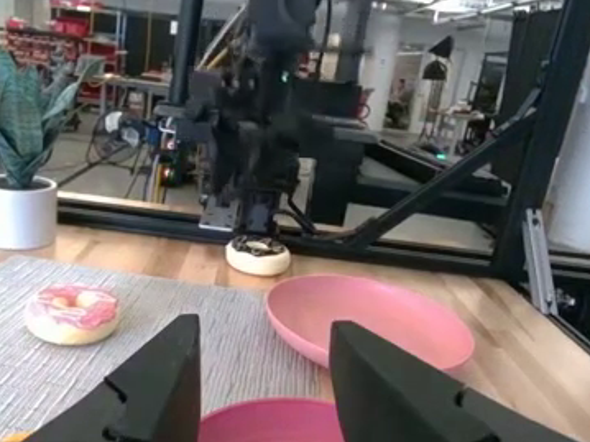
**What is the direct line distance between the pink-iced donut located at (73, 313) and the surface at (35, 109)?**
10.3 in

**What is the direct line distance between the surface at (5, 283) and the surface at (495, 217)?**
25.8 in

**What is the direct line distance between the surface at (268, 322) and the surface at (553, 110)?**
18.8 in

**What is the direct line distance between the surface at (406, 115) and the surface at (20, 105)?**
164.2 in

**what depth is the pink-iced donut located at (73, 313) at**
18.1 in

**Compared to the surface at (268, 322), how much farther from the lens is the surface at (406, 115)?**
155.8 in

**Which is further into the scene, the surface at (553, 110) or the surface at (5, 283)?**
The surface at (553, 110)

